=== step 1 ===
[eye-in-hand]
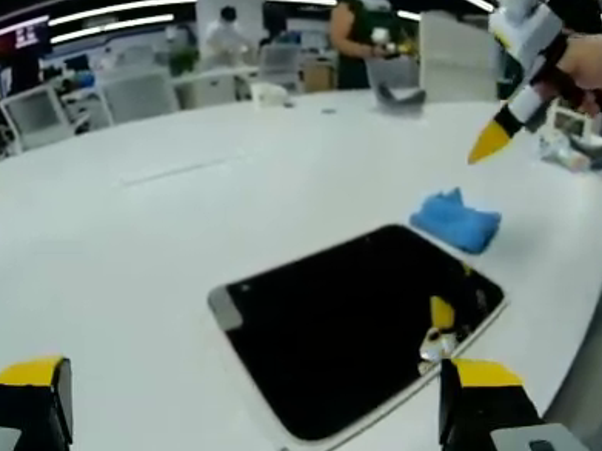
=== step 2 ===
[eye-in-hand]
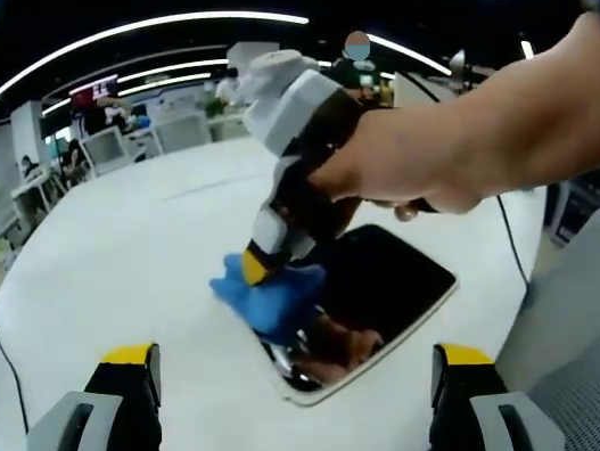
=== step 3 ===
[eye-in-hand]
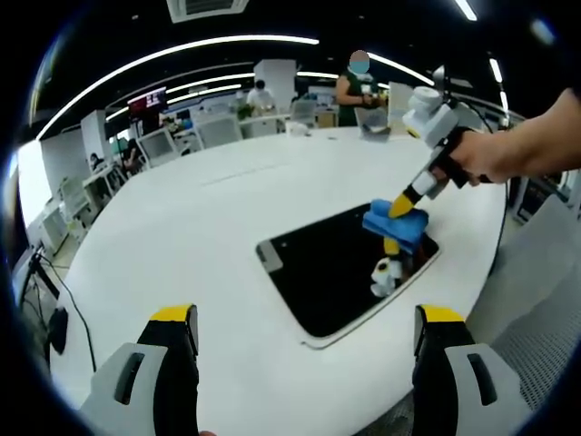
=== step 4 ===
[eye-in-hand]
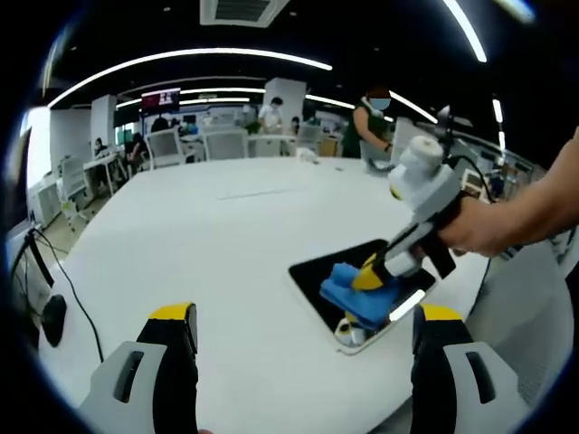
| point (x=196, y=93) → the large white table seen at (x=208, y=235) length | 583.1 centimetres |
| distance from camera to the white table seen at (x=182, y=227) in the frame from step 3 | 31.8 centimetres |
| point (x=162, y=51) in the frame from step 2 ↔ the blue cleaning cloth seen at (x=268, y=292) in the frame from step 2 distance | 571.9 centimetres |
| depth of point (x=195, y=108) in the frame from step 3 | 415.2 centimetres |
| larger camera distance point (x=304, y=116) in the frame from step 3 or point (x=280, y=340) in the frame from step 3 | point (x=304, y=116) in the frame from step 3 |
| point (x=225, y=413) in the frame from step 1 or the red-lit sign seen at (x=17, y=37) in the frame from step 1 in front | point (x=225, y=413) in the frame from step 1 |
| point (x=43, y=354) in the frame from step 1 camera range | 18.9 centimetres |
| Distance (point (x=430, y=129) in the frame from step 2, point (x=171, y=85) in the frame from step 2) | 598.7 centimetres |
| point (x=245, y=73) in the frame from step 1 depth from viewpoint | 284.0 centimetres |
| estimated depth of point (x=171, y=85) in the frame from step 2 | 424.7 centimetres |
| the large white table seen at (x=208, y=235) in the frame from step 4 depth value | 35.0 centimetres |
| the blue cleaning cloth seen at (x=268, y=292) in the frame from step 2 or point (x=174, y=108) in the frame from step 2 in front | the blue cleaning cloth seen at (x=268, y=292) in the frame from step 2 |
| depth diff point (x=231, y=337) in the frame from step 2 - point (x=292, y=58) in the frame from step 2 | 6.1 centimetres |
